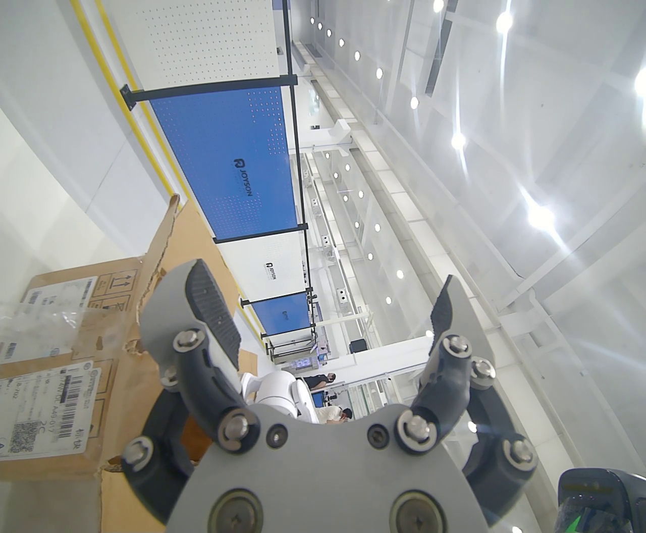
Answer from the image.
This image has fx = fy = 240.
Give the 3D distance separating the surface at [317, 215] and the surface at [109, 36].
651.6 cm

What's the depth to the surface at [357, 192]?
814.6 cm

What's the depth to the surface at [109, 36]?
130.1 cm

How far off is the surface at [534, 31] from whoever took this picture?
308.4 cm

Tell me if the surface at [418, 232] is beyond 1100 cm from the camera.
no

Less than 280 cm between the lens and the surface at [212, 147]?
yes

